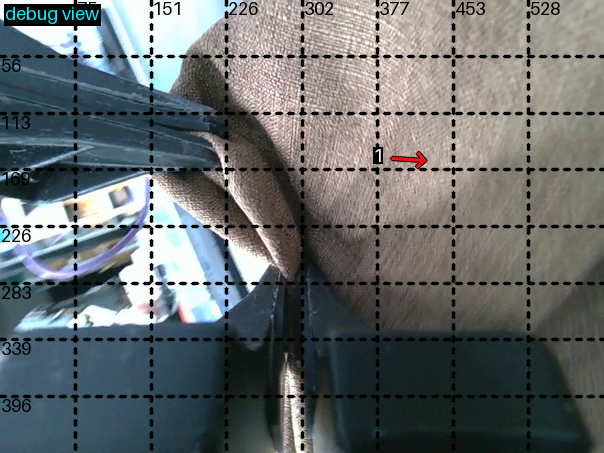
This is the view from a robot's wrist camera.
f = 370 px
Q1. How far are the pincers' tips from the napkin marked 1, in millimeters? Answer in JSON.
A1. {"answer_mm": 75}

